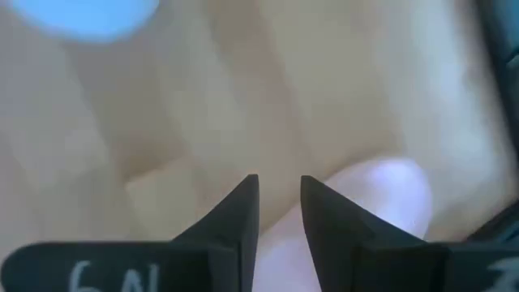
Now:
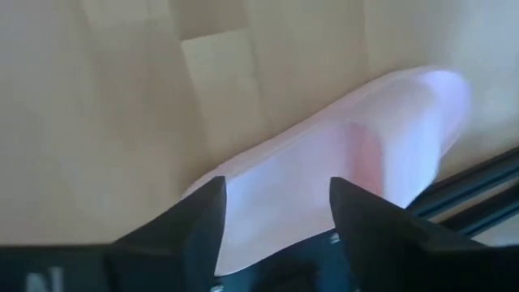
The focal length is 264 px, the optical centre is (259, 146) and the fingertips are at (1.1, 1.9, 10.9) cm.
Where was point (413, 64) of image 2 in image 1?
[365, 155]
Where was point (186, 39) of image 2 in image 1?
[130, 179]
